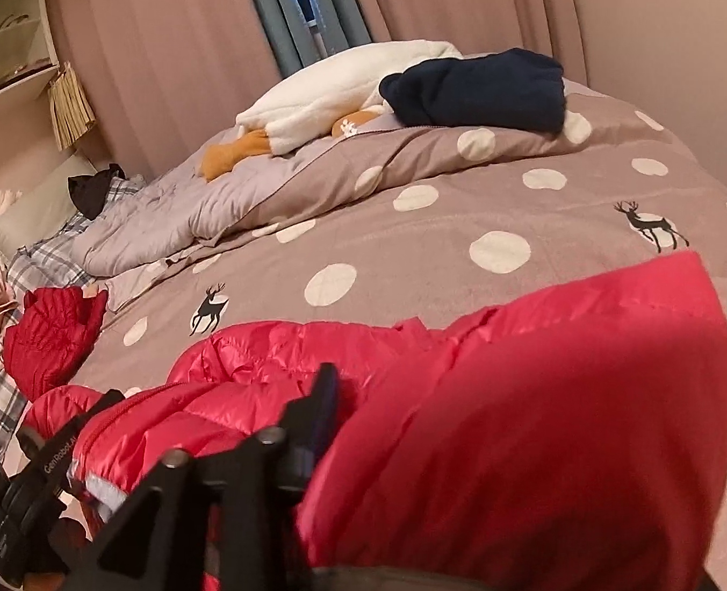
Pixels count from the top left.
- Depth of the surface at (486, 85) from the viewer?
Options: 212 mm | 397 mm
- 397 mm
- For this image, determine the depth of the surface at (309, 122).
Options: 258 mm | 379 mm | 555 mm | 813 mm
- 555 mm
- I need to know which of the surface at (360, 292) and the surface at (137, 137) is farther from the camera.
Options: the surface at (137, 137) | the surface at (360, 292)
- the surface at (137, 137)
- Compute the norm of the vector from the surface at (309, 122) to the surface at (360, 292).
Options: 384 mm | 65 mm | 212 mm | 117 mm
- 384 mm
